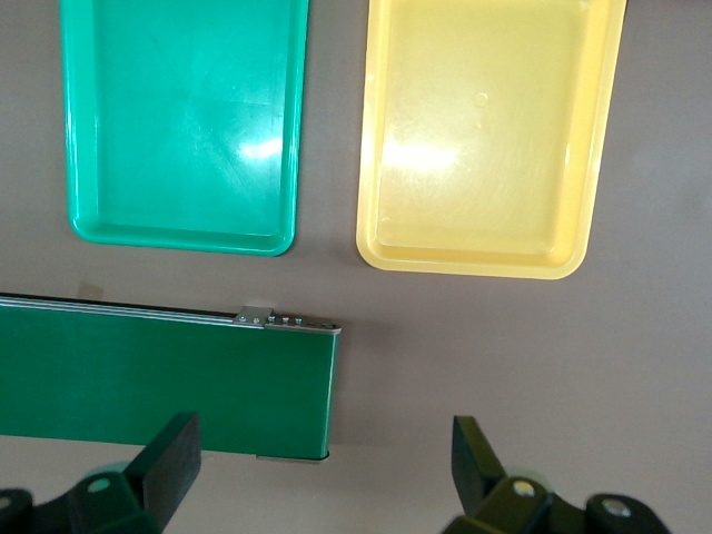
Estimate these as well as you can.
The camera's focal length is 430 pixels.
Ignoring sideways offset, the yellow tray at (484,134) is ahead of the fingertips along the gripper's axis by 34.9 centimeters.
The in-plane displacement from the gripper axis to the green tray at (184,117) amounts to 18.3 centimeters left and 19.2 centimeters up.
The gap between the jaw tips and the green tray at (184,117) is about 43.5 centimeters.
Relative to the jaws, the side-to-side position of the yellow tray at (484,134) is 15.8 centimeters right.
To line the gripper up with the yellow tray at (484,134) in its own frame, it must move 17.5 centimeters up.
